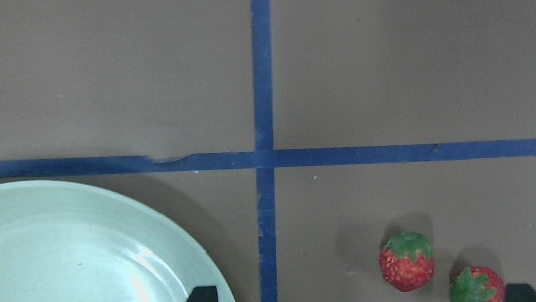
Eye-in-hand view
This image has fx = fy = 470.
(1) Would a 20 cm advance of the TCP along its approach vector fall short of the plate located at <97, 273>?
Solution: No
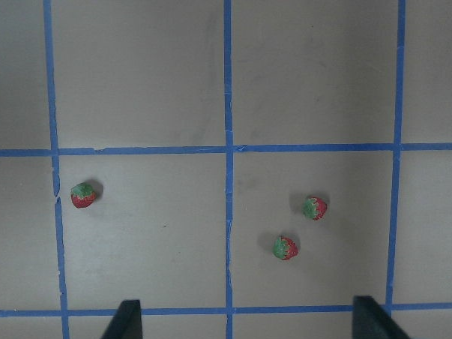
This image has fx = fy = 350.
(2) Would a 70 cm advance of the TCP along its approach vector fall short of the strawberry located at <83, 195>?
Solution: No
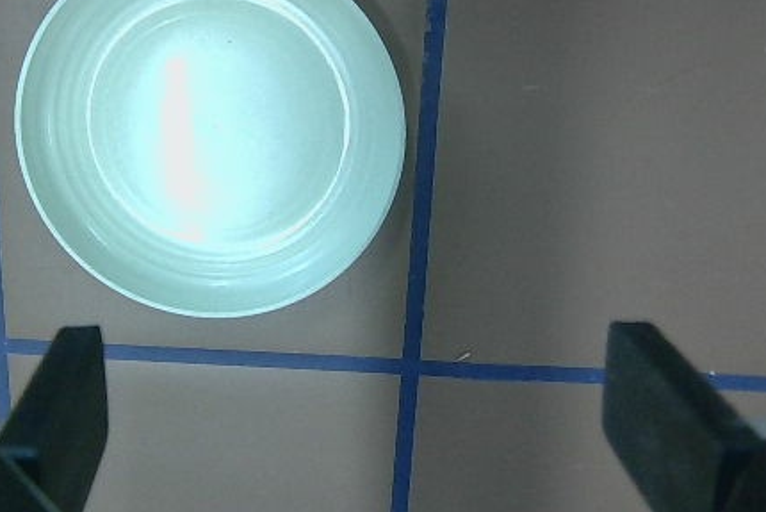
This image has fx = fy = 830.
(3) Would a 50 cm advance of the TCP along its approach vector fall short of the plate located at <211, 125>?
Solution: No
